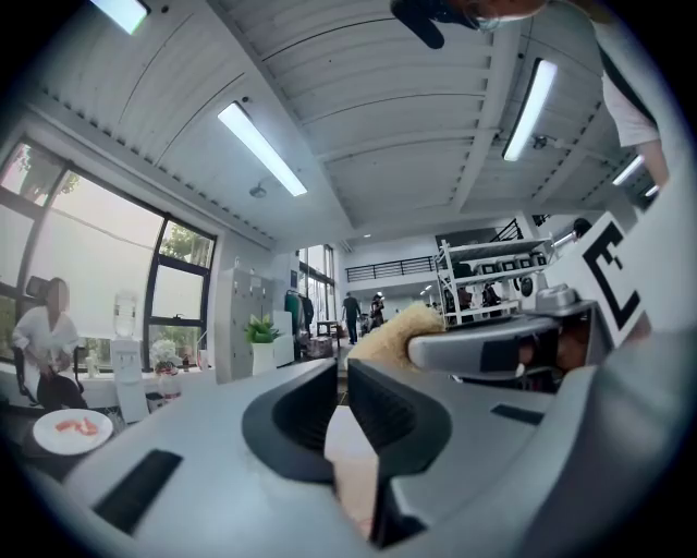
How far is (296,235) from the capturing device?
3.37 metres

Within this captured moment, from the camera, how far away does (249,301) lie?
2299mm

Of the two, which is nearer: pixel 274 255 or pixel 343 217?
pixel 343 217

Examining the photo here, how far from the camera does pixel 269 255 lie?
3.46m

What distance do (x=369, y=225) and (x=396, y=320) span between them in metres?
3.01

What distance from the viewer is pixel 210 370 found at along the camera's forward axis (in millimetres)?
1789

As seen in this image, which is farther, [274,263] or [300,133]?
[274,263]

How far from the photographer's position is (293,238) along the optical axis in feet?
11.14

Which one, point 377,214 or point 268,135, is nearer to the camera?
point 268,135

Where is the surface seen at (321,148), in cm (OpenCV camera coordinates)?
(-26.3, -144.5, 151.8)

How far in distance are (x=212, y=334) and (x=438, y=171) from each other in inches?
158.88

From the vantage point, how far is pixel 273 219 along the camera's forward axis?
8.958ft

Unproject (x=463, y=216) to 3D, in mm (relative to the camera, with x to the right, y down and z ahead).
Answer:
(2042, -1094, 2379)

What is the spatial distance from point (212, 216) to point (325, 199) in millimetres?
1808

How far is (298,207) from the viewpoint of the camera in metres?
2.50

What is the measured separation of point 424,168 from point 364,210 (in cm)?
119.6

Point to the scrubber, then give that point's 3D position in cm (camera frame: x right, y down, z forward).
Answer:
(391,328), at (3.9, 4.2, 13.4)

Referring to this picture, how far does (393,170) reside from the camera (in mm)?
1867
